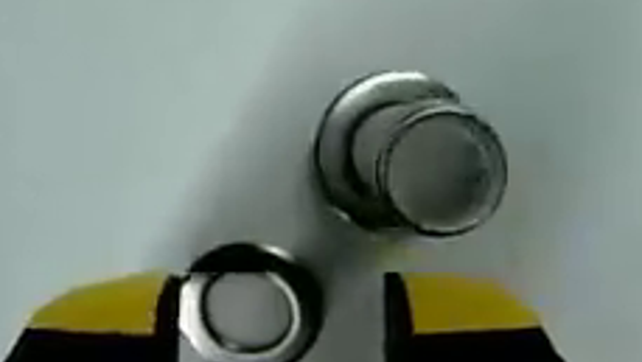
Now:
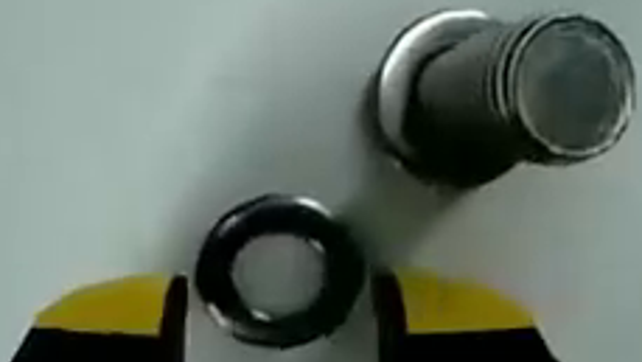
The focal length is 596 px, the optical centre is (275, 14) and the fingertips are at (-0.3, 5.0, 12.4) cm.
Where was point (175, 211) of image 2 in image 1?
[160, 241]
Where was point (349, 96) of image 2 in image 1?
[300, 150]
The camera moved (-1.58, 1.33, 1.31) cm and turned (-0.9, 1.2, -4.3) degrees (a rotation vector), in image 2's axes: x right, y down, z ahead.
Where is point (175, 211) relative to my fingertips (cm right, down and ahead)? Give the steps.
In image 1: (160, 241)
Lens distortion: too large to triangulate
Depth ≈ 12.9 cm
Right of the camera ≈ -2.3 cm
Down from the camera ≈ 4.5 cm
From the fingertips = (right, down, depth) − fingertips = (-2.3, 4.5, 12.9) − (-0.3, 5.0, 12.4) = (-2.0, -0.5, 0.5) cm
Between the fingers? maybe
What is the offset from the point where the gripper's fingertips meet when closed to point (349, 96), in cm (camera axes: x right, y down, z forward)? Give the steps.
In image 1: (300, 150)
Lens distortion: small
Without the rotation = (300, 150) rotated by (0.9, -1.2, 4.3) degrees = (278, 141)
Shift in x = 278 − 349 = -71 px
Pixels from centre = 278 − 275 = 3 px
Depth = (focal length × move right − pixels from centre × move ahead) ÷ shift = (596 × (-1.58) − 3 × 1.31) ÷ (-71) = (-941.68 − 3.93) ÷ (-71) = -945.61 ÷ (-71) = 13.3 cm
Right of the camera = (x − centre x) × depth ÷ focal length = (349 − 275) × 13.3 ÷ 596 = 1.7 cm
Down from the camera = (y − centre y) × depth ÷ focal length = (96 − 14) × 13.3 ÷ 596 = 1.8 cm
From the fingertips = (right, down, depth) − fingertips = (1.7, 1.8, 13.3) − (-0.3, 5.0, 12.4) = (2.0, -3.2, 0.9) cm
Between the fingers? no
